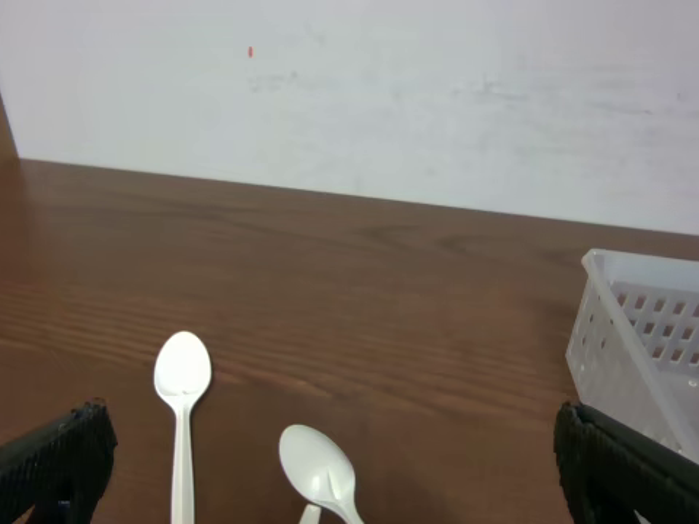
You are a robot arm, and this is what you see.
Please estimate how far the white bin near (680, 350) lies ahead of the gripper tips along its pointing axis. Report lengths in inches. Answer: The white bin near (680, 350) is 8.3in ahead.
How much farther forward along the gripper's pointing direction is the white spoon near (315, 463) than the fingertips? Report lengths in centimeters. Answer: The white spoon near (315, 463) is 12.3cm ahead.
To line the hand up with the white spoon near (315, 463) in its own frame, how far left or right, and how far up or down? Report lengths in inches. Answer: The gripper should go 0.3in to the left and 6.0in down.
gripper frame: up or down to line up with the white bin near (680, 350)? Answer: In the gripper's frame, the vertical direction toward the white bin near (680, 350) is down.
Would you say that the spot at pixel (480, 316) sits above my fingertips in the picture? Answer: Yes.
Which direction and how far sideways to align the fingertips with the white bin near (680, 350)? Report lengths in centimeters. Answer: Maybe 25.9cm to the right.
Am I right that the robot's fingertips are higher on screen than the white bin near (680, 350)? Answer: No.
